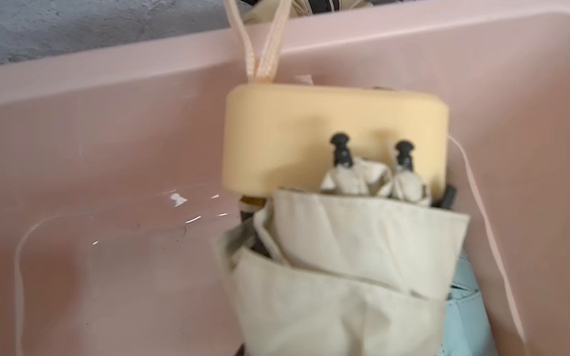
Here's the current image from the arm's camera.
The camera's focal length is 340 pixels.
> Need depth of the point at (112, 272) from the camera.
Around 9.2 inches
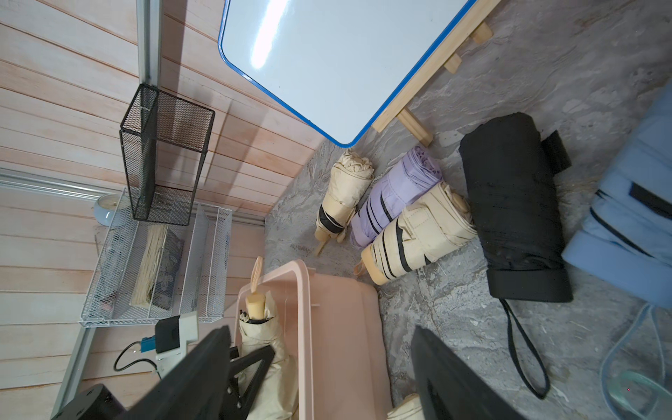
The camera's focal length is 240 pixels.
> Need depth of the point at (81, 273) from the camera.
Around 25.1 inches
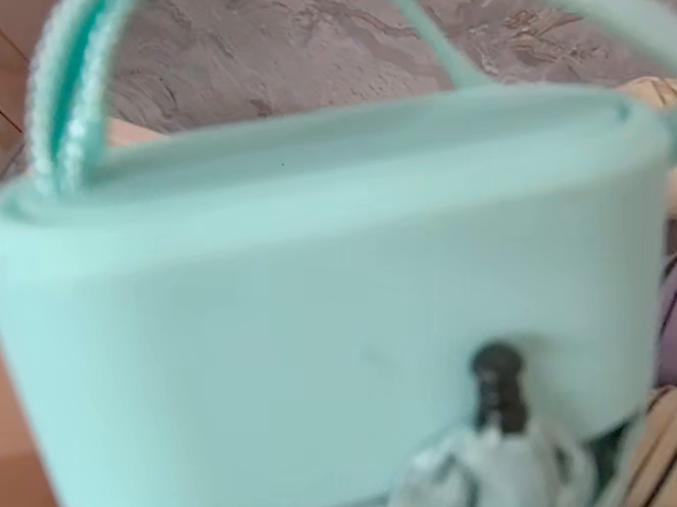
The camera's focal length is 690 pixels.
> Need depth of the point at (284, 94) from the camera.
Around 22.4 inches
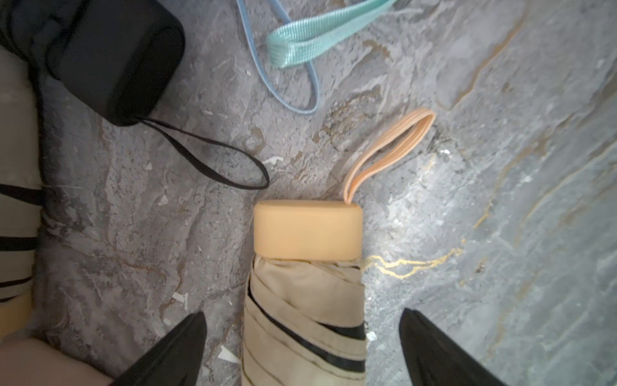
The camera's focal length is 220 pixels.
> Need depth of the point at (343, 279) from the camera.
Around 3.7 inches
